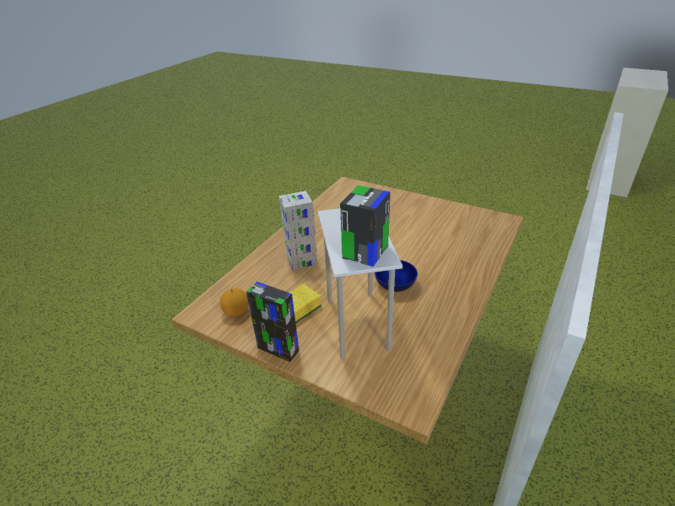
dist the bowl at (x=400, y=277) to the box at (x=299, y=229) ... 11.7 inches
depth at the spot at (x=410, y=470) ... 55.9 inches
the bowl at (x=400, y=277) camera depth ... 47.3 inches
